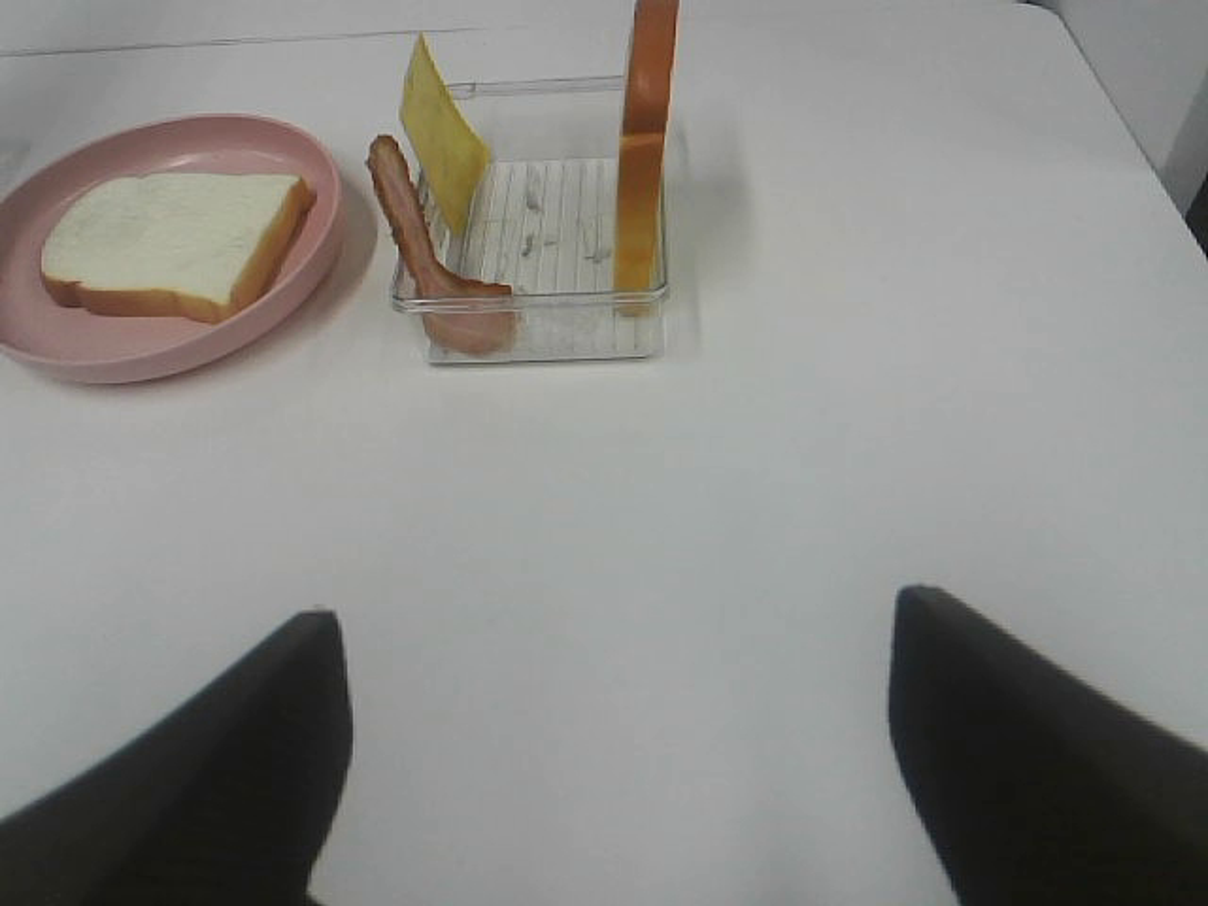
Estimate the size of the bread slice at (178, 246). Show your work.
Actual size ≈ 13.0 cm
Edges: (46, 244), (286, 248)
Size in the image = √((286 - 46)² + (248 - 244)²) = 240 px
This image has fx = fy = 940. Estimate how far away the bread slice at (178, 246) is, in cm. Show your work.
Distance = focal length × actual size / size in the image = 940 × 13.0 / 240 = 50.9 cm
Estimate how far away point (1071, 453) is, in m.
0.421
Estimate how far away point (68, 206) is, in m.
0.567
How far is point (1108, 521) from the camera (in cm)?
39.8
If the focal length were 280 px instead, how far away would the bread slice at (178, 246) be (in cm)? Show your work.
Distance = focal length × actual size / size in the image = 280 × 13.0 / 240 = 15.2 cm
